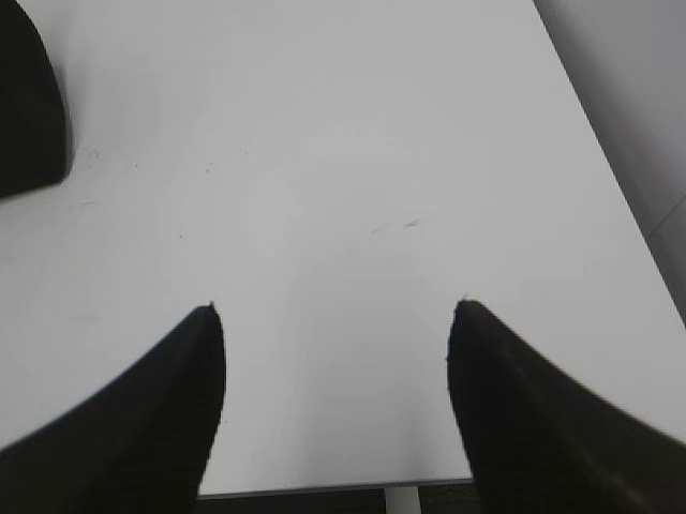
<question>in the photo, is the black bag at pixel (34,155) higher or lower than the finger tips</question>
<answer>In the photo, the black bag at pixel (34,155) appears higher than the finger tips.</answer>
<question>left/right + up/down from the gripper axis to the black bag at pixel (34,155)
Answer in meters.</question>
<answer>To line the gripper up with the black bag at pixel (34,155) in its own frame, it should move 0.218 m left and 0.033 m down.</answer>
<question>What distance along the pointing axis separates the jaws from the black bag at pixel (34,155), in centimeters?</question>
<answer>The approach depth from the fingertips to the black bag at pixel (34,155) is about 28.4 cm.</answer>
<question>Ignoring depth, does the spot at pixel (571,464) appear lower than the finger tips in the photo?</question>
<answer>Yes.</answer>
